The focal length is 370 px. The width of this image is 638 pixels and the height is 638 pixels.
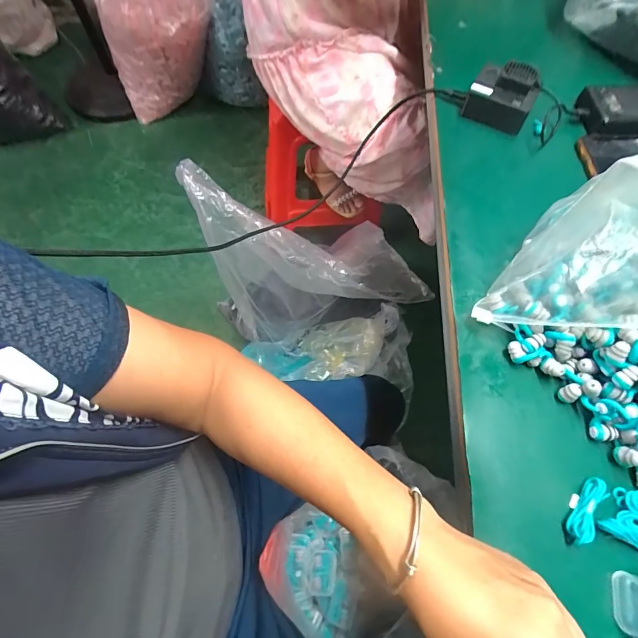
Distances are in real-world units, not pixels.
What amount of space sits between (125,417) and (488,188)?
1.380ft

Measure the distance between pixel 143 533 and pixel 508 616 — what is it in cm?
22.9

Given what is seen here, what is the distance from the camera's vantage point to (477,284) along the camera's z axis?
0.370 metres

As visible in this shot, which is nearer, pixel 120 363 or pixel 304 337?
pixel 120 363

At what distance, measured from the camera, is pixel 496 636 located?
188mm

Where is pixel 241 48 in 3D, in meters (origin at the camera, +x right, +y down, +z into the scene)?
(-0.247, -0.862, 1.182)

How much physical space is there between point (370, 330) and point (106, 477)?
1.466 feet

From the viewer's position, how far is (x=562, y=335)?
0.311m

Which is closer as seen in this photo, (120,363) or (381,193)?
(120,363)

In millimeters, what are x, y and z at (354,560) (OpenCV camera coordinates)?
(52, 356, 545)

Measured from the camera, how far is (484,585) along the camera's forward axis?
206 millimetres

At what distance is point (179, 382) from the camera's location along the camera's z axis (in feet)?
0.862

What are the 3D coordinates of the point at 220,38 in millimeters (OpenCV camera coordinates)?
(-318, -903, 1194)

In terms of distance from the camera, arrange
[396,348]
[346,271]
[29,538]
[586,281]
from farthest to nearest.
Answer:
[396,348], [346,271], [586,281], [29,538]

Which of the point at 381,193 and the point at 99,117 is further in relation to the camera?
the point at 99,117

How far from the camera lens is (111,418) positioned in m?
0.243

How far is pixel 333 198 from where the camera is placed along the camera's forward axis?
1.025 metres

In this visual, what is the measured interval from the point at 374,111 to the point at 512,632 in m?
0.745

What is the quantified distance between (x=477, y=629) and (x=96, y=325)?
0.874 ft

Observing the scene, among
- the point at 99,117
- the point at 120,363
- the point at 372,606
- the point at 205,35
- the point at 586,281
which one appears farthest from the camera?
the point at 99,117

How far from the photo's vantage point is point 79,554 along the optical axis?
209mm

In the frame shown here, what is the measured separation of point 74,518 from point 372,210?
99.0cm

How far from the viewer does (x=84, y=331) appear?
21.0cm
